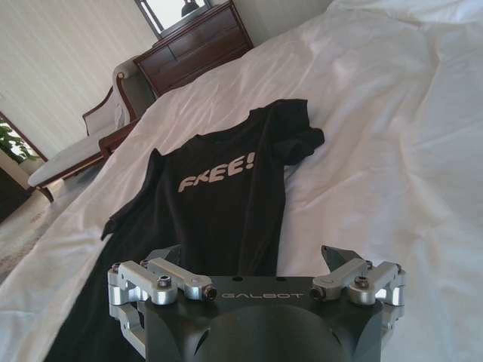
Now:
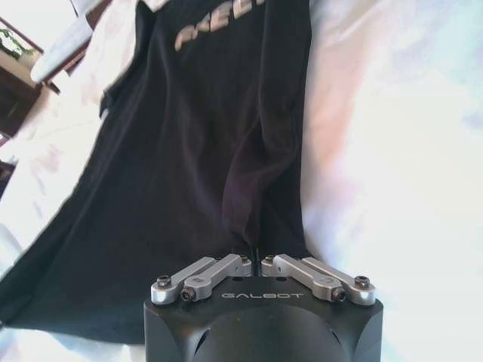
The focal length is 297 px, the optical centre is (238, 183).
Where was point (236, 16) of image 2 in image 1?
[230, 174]
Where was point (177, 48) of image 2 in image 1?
[180, 190]
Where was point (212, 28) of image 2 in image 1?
[210, 179]
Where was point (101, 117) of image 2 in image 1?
[103, 239]
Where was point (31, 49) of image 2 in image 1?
[35, 156]
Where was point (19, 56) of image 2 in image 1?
[23, 160]
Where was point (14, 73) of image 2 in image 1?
[13, 175]
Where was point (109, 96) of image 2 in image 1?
[115, 221]
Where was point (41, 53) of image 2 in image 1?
[45, 161]
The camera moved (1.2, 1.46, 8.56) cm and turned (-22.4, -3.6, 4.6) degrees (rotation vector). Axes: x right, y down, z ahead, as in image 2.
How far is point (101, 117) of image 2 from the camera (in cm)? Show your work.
Match in image 1: (103, 239)
Lens distortion: small
With the camera's turn undone = (103, 239) rotated by (22.4, 3.6, -4.6) degrees = (126, 131)
Disparity in x = 126 - 101 = 25 px
Pixels from centre = 126 - 238 = -112 px
Depth = (focal length × move right - pixels from centre × move ahead) / disparity = (297 × 1.2 - (-112) × 8.56) / 25 = (356.4 - (-958.72)) / 25 = 1315.12 / 25 = 52.6 cm
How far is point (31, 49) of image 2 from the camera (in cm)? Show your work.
Match in image 1: (35, 156)
Lens distortion: small
With the camera's turn undone = (35, 156) rotated by (22.4, 3.6, -4.6) degrees = (35, 50)
Disparity in x = 35 - 31 = 4 px, too small to triangulate
Depth ≈ 404.8 cm
